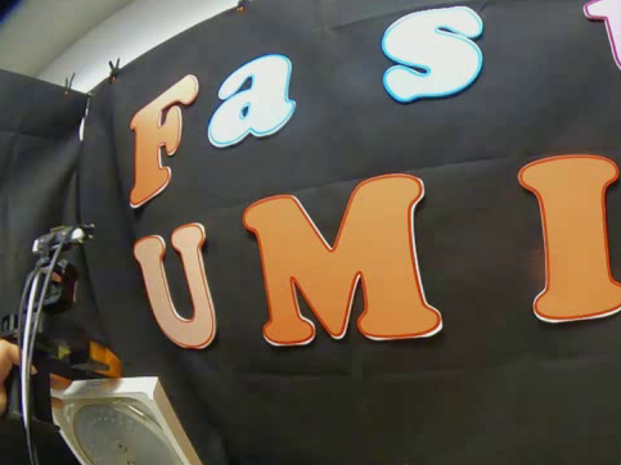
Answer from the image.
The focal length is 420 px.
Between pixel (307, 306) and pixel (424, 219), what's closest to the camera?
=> pixel (424, 219)
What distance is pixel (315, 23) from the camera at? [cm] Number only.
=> 80.4
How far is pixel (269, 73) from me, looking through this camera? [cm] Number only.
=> 83.1
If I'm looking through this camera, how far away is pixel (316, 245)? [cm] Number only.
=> 74.6
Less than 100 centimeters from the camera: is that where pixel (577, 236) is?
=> Yep.
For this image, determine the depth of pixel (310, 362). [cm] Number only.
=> 75.4
